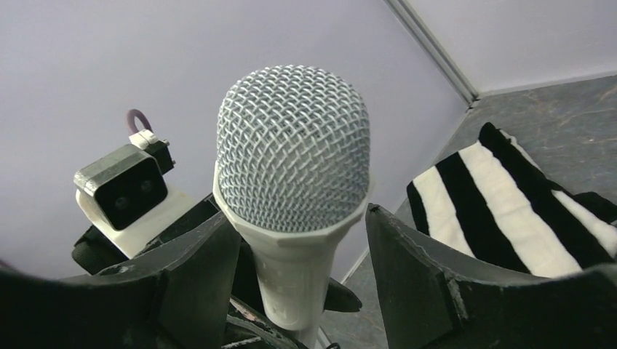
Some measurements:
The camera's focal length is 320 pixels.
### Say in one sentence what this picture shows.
A gripper's dark fingers are around a white microphone with a silvery mesh head, with a black-and-white striped cloth lying on a grey surface behind it.

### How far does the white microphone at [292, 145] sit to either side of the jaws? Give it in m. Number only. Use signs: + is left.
+0.002

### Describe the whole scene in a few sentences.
A white microphone with a rounded mesh head stands upright between two dark gripper fingers in the foreground. Behind it on the right, a striped black-and-white cloth rests on a grey surface, while a device with a dark front and a cable is on the left. Plain pale panels fill much of the background.

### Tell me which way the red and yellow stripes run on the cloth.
The cloth's stripes are black and white, not red and yellow, and they run diagonally from upper left to lower right.

